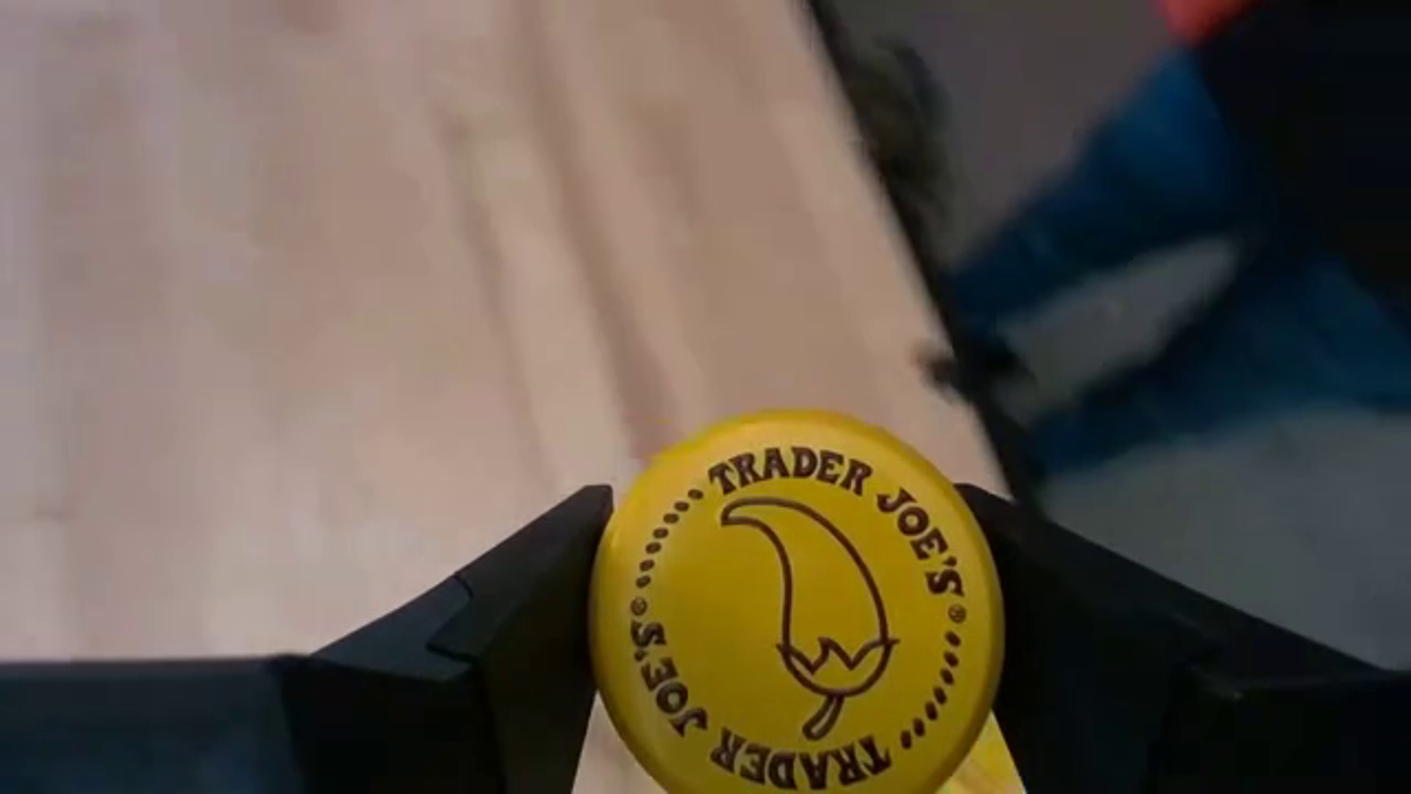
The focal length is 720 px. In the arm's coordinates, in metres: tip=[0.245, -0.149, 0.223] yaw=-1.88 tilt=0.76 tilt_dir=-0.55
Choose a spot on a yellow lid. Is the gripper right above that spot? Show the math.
Yellow lid: pixel (796, 601)
Going straight down, the gripper lands at: (777, 529)
Error right in the picture ≈ -0.006 m, after correcting for the viewing angle (in raw pixels, the point is right of the landing spot)
Error up in the picture ≈ -0.014 m
Picture right, in the arm's axes = (cos(yaw), sin(yaw)) = (cos(-1.88), sin(-1.88)) = (-0.304, -0.953)
Picture up, in the arm's axes = (-sin(yaw), cos(yaw)) = (0.953, -0.304)
Move = error right × picture right + error up × picture up = -0.006 × (-0.304, -0.953) + (-0.014) × (0.953, -0.304) = (-0.012, 0.010) m
Goal = tip + move = (0.245, -0.149) + (-0.012, 0.010) = (0.233, -0.139) m
Distance to move = √((-0.012)² + 0.010²) = 0.016 m
Lined up (within 0.02 m)? 0.016 < 0.02, so yes
